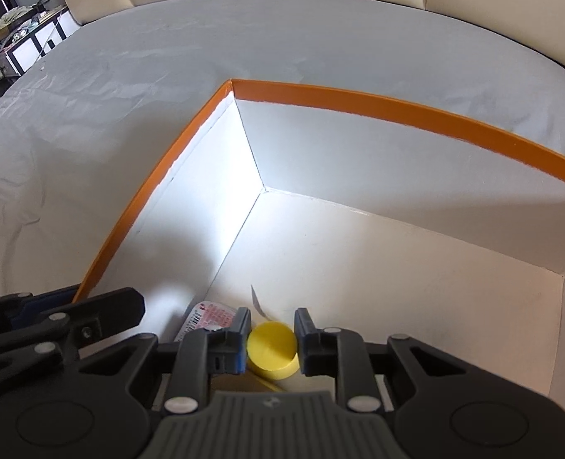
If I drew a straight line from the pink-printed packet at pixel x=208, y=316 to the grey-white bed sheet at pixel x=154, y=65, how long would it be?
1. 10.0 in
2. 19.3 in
2

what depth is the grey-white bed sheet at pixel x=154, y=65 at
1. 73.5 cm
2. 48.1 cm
2

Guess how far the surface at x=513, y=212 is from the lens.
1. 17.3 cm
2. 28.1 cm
1

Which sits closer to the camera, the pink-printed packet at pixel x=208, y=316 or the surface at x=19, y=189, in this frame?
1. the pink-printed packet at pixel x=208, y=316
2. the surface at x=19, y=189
1

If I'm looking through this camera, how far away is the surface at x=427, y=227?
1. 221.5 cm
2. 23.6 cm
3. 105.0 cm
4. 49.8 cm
2

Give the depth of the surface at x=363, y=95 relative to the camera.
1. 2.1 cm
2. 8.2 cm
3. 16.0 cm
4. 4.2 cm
3

